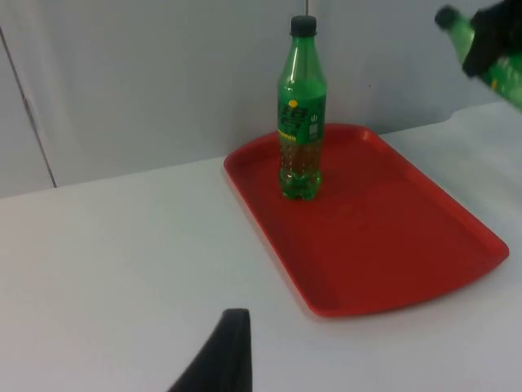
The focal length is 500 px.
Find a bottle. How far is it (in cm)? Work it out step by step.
Position in the image: (302, 87)
Opposite edges: (278, 107), (325, 108)
Size in the image = √((325 - 278)² + (108 - 107)²) = 47 px
Physical size ≈ 5.6 cm
Distance = focal length × physical size / size in the image = 500 × 5.6 / 47 = 59.6 cm
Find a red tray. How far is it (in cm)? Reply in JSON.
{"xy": [383, 241], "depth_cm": 61.4}
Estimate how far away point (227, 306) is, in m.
0.54
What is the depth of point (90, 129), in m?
0.68
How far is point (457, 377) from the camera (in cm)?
46.4
